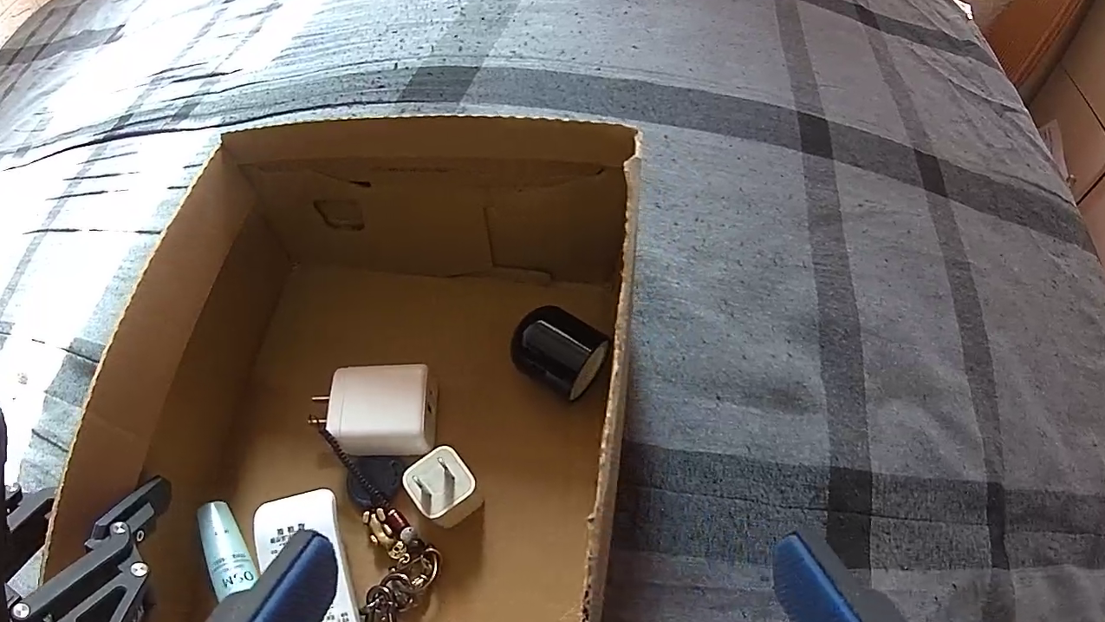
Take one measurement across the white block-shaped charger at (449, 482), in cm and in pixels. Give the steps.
Real size ~ 2.9 cm
Edge pixels: (416, 507), (468, 469)
Size in pixels = sqrt((468 - 416)**2 + (507 - 469)**2) = 64 px
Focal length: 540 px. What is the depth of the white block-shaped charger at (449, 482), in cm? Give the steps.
Depth = focal length * real size / size in pixels = 540 * 2.9 / 64 = 24.5 cm
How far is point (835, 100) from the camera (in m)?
0.384
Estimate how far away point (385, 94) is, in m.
0.382
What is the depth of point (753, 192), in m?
0.334
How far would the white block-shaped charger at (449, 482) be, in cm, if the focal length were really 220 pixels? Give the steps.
Depth = focal length * real size / size in pixels = 220 * 2.9 / 64 = 10.0 cm
